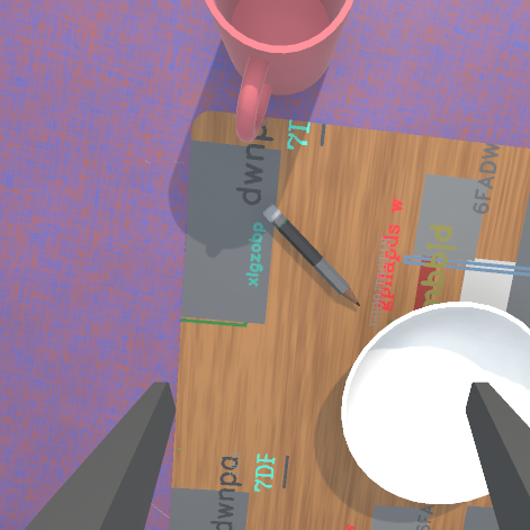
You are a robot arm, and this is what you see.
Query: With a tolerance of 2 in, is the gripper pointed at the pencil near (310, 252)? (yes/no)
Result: Yes.
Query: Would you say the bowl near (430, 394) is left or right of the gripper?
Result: Right.
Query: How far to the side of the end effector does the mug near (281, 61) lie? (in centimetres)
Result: Left by 1.8 cm.
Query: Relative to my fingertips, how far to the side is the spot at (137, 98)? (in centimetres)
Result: Left by 11.6 cm.
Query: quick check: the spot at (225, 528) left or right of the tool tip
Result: Left.
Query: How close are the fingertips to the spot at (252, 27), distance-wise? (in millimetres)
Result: About 233 mm.
